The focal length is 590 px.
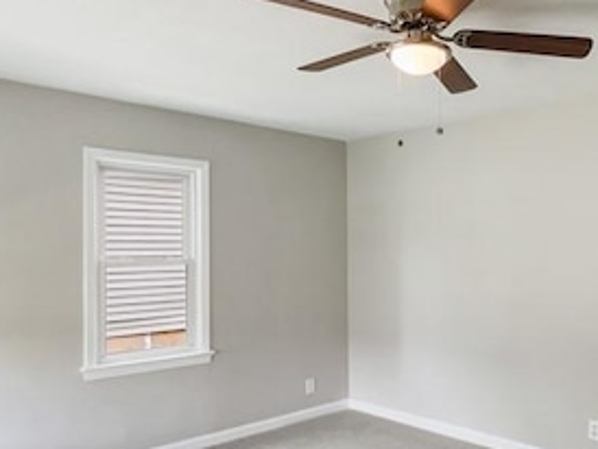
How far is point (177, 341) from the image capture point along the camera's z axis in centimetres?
468

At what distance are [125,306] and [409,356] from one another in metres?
2.23

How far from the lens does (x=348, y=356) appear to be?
5491 mm

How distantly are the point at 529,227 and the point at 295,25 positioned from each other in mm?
2167

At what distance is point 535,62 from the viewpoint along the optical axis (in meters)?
3.08

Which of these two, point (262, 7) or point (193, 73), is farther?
point (193, 73)

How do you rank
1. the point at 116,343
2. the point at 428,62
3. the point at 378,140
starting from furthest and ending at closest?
the point at 378,140
the point at 116,343
the point at 428,62

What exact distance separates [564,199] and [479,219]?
0.74 meters

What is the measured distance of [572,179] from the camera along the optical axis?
3697 millimetres

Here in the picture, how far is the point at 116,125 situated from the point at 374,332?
8.56ft

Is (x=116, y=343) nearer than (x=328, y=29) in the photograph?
No

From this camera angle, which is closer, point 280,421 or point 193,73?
point 193,73

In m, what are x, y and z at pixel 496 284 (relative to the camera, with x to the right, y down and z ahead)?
(1.49, 0.45, 4.17)

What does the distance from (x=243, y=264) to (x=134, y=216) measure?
89 cm

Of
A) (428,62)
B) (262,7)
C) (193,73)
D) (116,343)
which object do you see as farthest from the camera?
(116,343)

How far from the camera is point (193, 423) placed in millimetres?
4587

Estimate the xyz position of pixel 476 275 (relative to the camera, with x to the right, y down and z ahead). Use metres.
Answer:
(1.38, 0.40, 4.33)

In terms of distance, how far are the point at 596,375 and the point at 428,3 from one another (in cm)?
272

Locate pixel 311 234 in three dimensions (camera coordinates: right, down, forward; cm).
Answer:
(16, 11, 534)

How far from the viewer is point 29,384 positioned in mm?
3997

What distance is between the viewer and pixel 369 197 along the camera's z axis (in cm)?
535

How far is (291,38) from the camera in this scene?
3.02 m

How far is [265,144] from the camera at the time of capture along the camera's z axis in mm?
5106
